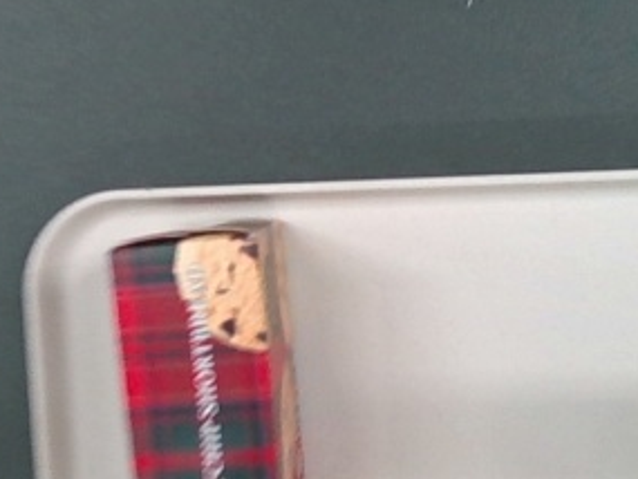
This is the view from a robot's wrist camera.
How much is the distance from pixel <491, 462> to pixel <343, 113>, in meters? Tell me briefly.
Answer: About 0.12 m.
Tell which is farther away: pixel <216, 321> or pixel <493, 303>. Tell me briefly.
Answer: Pixel <493, 303> sits farther back.
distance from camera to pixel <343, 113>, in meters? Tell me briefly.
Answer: Depth: 0.28 m.
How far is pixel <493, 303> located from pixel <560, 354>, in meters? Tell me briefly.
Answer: I'd say 0.03 m.
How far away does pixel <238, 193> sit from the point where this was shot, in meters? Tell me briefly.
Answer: Maybe 0.28 m.
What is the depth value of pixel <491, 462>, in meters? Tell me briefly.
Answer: That's 0.28 m.
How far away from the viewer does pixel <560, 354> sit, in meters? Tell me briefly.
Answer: The depth is 0.28 m.
